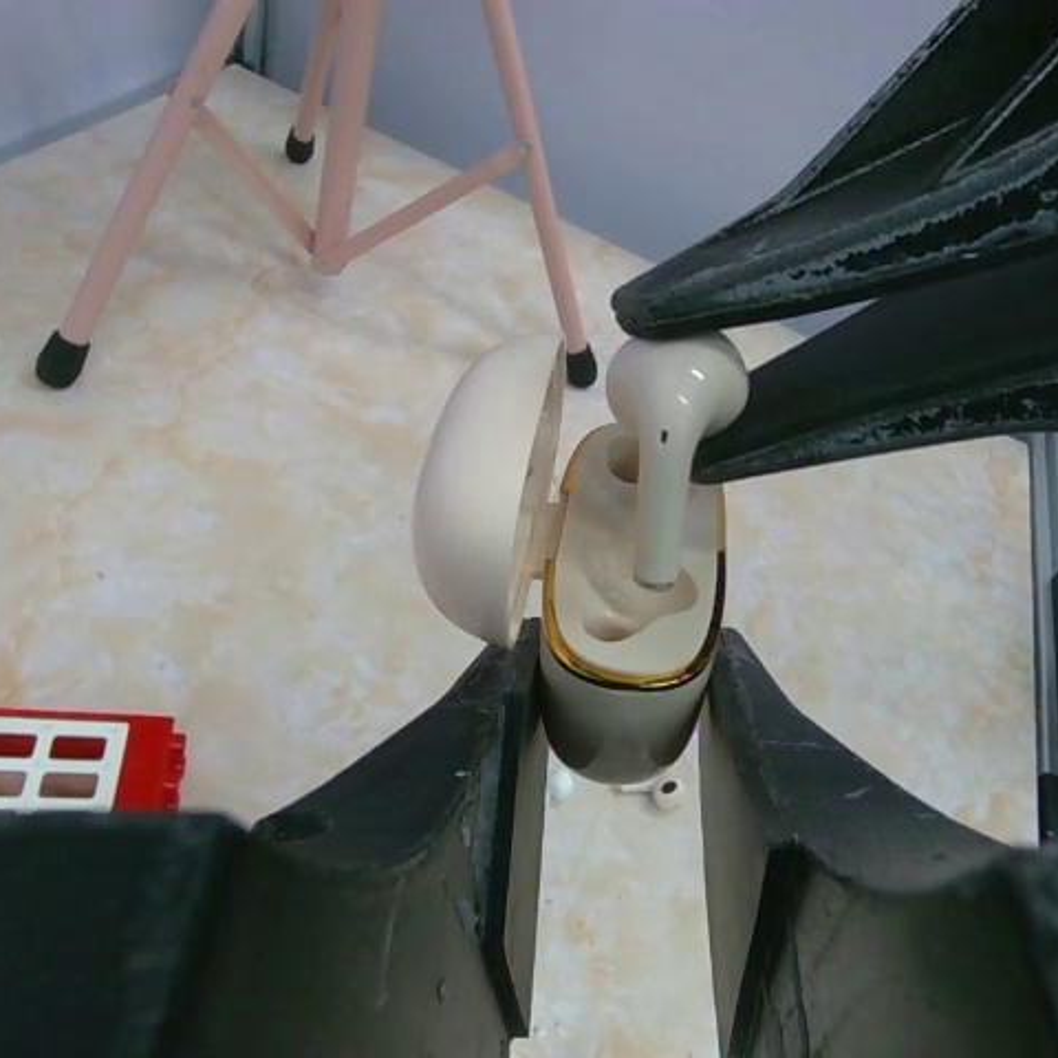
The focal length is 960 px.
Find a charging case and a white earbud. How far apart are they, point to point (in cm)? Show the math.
Charging case: pixel (510, 534), depth ≈ 10.9 cm
White earbud: pixel (677, 380), depth ≈ 10.8 cm
Gap across the image ≈ 2.6 cm
Depth gap = 10.9 - 10.8 = 0.1 cm
Straight-line distance = sqrt(gap across the image^2 + depth gap^2) = sqrt(2.6^2 + 0.1^2) = 2.6 cm
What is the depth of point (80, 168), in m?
0.605
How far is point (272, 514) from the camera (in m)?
0.467
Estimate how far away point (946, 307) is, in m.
0.107
